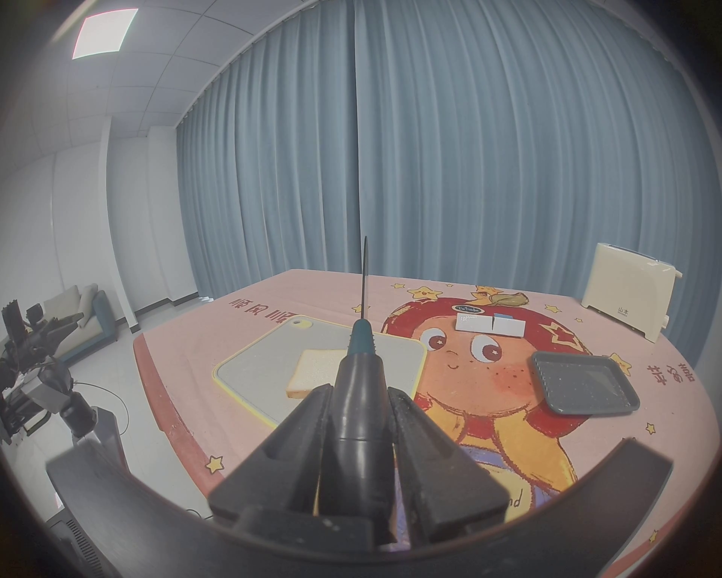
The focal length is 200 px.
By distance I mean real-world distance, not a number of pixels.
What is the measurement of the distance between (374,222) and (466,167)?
0.556 m

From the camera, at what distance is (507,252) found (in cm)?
80.8

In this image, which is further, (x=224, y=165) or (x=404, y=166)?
(x=224, y=165)

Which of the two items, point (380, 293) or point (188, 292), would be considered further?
point (188, 292)

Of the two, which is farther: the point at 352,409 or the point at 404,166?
the point at 404,166

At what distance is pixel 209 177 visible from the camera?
160.6cm

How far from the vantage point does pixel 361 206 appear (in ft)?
3.329

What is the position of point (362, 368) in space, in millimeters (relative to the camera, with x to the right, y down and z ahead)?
(0, 30, 72)

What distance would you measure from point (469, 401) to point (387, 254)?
0.972 m

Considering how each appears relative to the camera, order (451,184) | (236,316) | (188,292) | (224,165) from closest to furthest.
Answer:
(236,316)
(451,184)
(224,165)
(188,292)

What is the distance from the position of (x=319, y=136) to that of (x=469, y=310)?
1247mm

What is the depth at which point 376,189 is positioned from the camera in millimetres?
988

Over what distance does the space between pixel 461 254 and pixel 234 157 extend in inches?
78.19

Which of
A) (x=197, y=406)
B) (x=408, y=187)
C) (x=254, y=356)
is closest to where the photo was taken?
(x=197, y=406)

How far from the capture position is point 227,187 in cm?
151.9

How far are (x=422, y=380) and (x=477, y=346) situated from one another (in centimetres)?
11.4

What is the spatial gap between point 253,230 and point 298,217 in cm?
56.7

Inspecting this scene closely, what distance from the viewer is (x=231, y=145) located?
1329 mm

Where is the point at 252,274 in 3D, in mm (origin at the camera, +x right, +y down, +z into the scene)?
(-1057, -144, 1747)

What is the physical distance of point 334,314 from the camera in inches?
15.05

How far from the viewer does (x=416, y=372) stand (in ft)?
0.729

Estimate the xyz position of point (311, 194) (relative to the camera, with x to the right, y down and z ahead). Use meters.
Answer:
(-0.326, -0.623, 1.180)

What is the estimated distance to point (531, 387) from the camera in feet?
0.562
